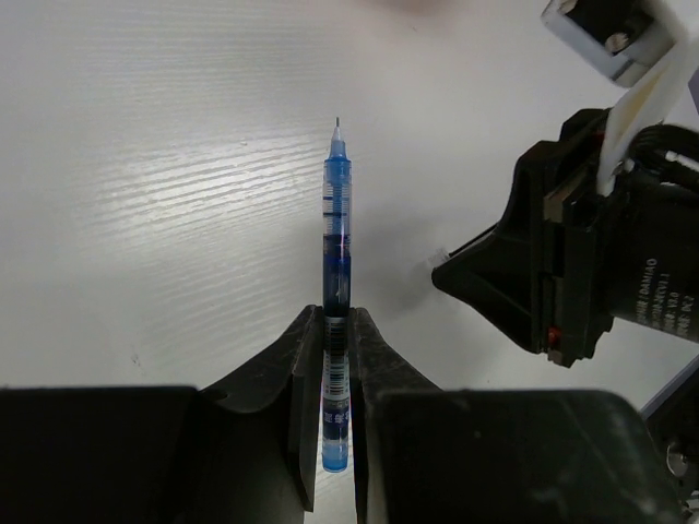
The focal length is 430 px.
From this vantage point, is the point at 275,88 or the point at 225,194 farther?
the point at 275,88

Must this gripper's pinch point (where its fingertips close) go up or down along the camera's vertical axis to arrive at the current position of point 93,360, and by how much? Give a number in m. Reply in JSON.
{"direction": "down", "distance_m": 0.023}

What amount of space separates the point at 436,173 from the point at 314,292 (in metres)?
0.13

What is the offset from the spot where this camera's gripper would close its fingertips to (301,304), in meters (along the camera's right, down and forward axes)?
(-0.021, 0.003, 0.082)

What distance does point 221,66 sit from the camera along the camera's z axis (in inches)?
9.20

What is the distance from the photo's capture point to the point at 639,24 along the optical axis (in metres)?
0.13

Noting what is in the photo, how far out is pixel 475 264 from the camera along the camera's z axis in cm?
22.2

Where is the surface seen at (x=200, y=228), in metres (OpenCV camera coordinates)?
(-0.076, -0.020, 0.213)

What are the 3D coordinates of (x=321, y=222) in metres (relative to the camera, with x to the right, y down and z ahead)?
(-0.018, -0.026, 0.246)

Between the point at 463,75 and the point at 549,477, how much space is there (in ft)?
1.15

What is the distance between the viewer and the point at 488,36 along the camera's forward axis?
0.35m

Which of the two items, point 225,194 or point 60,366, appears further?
point 225,194

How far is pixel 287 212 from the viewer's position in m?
0.24

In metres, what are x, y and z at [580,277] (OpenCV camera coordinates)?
(0.084, 0.004, 0.157)

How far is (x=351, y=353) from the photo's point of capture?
0.334ft

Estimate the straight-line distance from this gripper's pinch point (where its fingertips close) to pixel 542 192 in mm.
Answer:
88

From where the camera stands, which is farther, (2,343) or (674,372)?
(674,372)

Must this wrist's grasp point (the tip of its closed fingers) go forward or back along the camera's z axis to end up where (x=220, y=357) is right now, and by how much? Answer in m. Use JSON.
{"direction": "forward", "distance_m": 0.057}

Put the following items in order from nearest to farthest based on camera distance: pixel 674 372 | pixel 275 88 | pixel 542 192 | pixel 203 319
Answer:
pixel 542 192 < pixel 203 319 < pixel 275 88 < pixel 674 372

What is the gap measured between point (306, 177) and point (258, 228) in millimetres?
44

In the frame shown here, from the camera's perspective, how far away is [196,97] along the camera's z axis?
22.4 centimetres

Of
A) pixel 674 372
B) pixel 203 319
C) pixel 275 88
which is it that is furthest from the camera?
pixel 674 372

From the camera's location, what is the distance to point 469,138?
0.32 metres

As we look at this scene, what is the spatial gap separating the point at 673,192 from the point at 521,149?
0.693 ft

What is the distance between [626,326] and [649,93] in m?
0.30

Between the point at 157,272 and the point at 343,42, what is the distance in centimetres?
19.0

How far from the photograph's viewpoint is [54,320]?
0.580 ft
